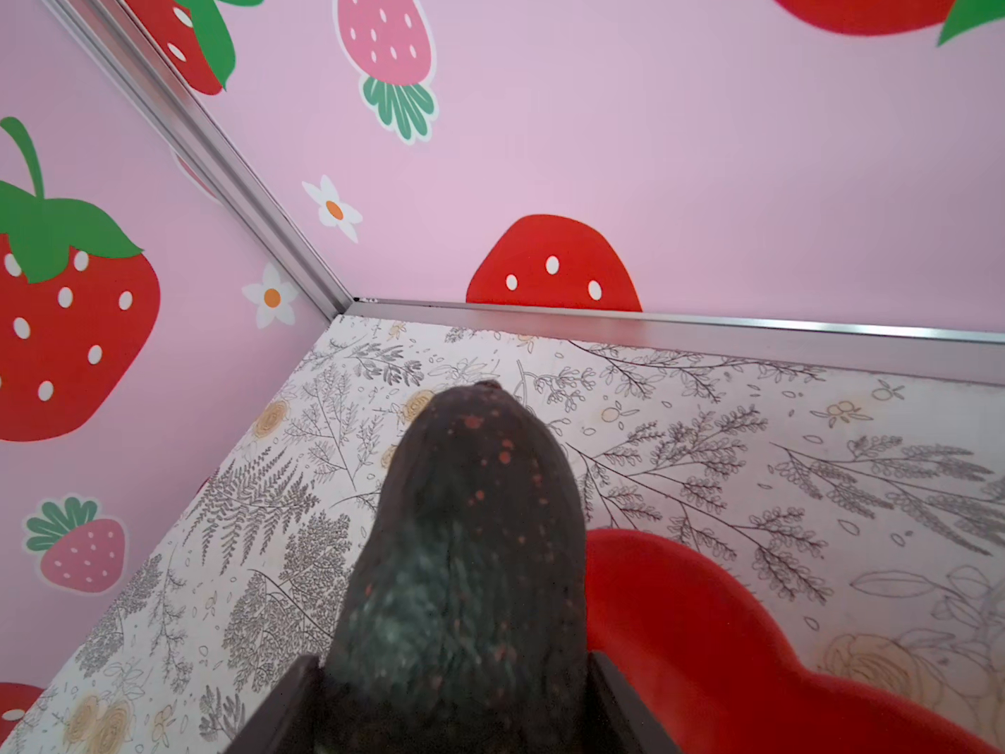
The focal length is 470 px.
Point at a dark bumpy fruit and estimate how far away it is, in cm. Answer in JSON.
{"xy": [448, 745], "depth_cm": 6.9}
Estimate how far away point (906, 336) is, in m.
0.211
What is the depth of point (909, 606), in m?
0.153
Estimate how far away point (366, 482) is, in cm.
32.1
